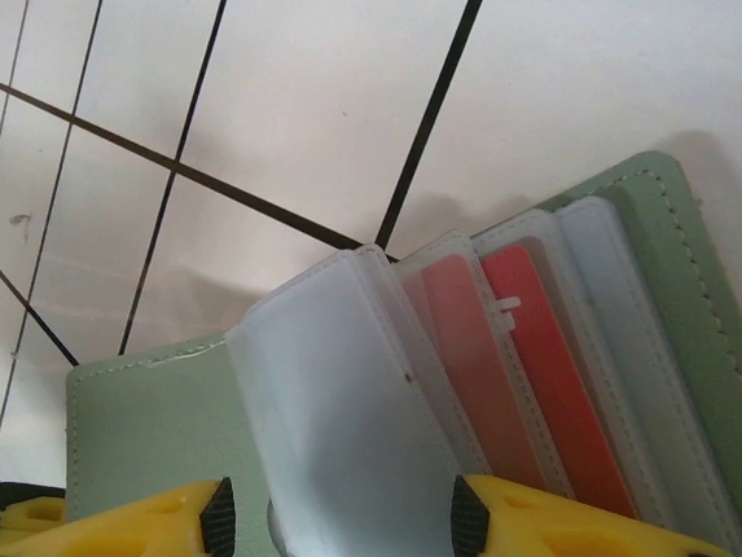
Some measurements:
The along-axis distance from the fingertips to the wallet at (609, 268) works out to 2.0 cm.
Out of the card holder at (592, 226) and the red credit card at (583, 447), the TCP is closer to the red credit card.
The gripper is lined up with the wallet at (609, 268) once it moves 4.9 cm to the right and 3.8 cm up.
